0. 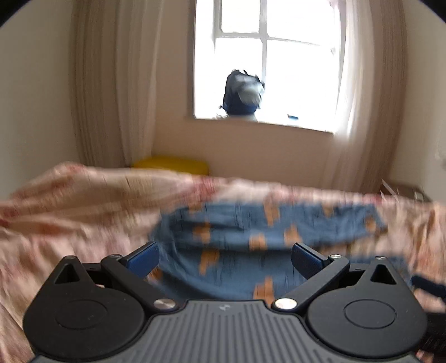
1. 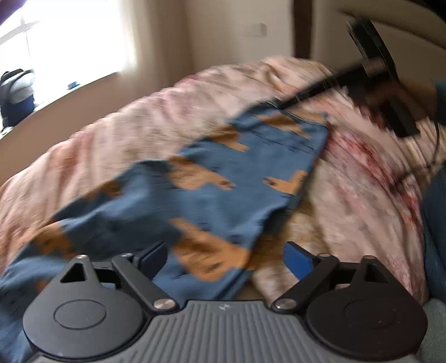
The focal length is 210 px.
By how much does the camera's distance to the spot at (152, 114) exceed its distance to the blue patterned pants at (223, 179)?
approx. 0.11 m
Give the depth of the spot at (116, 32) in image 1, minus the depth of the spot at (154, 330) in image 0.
0.86 m
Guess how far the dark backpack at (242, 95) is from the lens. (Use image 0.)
approx. 1.51 m
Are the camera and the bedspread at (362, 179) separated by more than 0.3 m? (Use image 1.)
no
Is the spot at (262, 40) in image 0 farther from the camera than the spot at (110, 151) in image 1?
yes
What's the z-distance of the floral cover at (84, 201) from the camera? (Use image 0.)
approx. 0.50 m
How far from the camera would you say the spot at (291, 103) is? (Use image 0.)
approx. 1.90 m
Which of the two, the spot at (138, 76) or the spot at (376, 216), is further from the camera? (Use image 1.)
the spot at (138, 76)
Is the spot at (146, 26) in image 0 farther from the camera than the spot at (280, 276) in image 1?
yes
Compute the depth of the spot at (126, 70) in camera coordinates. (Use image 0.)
approx. 1.33 m
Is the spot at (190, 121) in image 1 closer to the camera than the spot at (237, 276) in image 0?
yes
